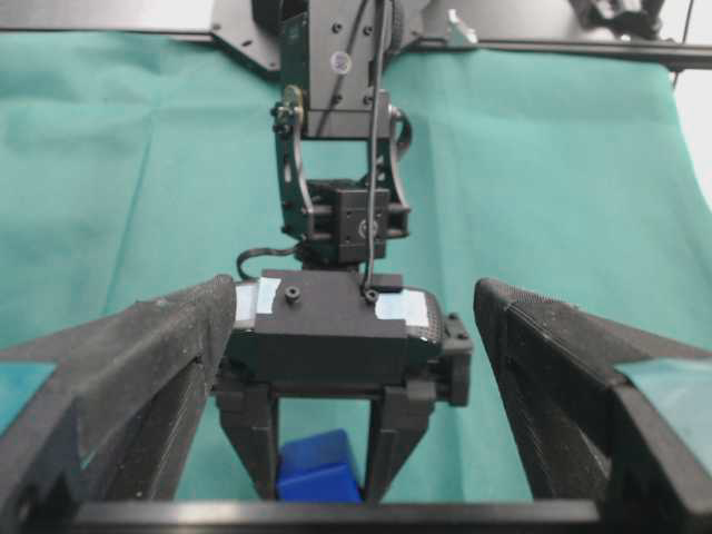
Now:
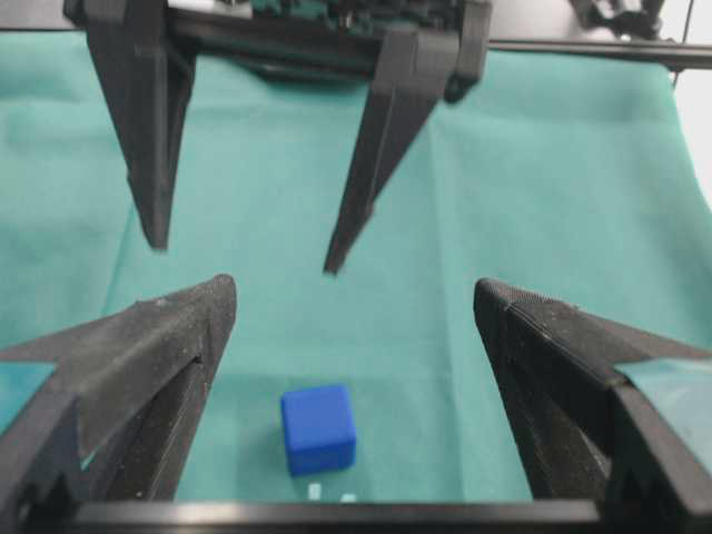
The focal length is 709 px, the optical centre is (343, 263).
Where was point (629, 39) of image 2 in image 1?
[629, 39]
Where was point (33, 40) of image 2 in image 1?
[34, 40]
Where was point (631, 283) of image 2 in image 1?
[631, 282]
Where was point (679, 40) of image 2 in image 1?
[679, 40]
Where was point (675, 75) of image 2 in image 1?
[675, 75]
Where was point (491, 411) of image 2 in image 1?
[490, 410]
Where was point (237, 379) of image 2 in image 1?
hidden
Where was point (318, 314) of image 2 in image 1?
hidden
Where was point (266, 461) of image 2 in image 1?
hidden
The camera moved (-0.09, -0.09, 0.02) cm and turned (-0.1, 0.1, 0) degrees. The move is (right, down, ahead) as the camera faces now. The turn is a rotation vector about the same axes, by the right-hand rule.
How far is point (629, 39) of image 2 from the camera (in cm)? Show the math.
Match in image 1: (629, 39)
Lens distortion: small
Corrected for the turn = (629, 39) rotated by (0.1, -0.1, 0) degrees = (628, 38)
Disparity in x = 628 − 629 = -1 px, too small to triangulate
Depth by eye ≈ 69.9 cm
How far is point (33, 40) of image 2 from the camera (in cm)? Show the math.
Match in image 1: (34, 40)
Lens distortion: small
Corrected for the turn = (34, 40) rotated by (0.1, -0.1, 0) degrees = (32, 38)
Disparity in y = 38 − 40 = -2 px, too small to triangulate
Depth by eye ≈ 64.2 cm
